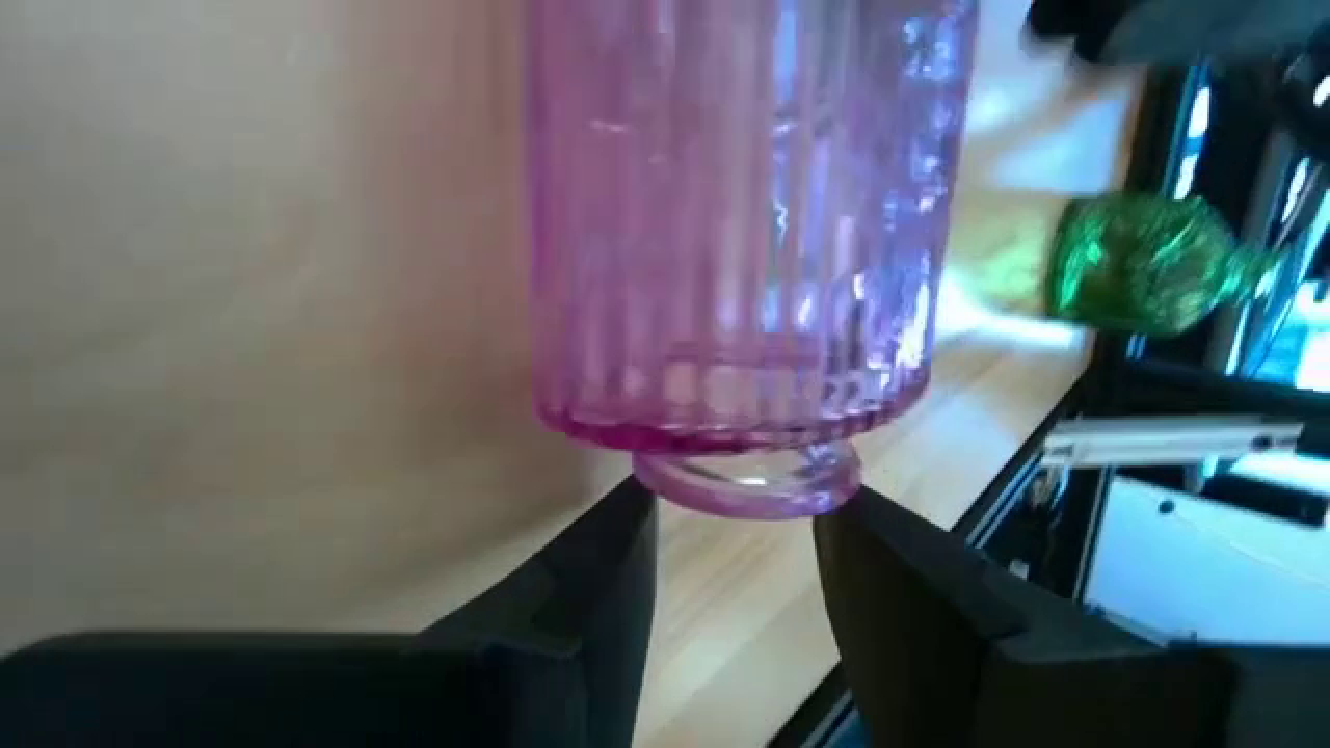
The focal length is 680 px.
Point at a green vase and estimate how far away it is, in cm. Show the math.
Location: (1148, 262)
Opposite edges: (1157, 335), (1168, 201)
Apparent span = √((1168 - 1157)² + (335 - 201)²) = 134 px
Actual span ≈ 6.2 cm
Depth = focal length × actual span / apparent span = 680 × 6.2 / 134 = 31.5 cm
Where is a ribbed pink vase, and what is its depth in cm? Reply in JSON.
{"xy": [751, 287], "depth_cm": 8.9}
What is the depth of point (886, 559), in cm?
7.7
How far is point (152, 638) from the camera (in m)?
0.035
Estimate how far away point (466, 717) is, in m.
0.036
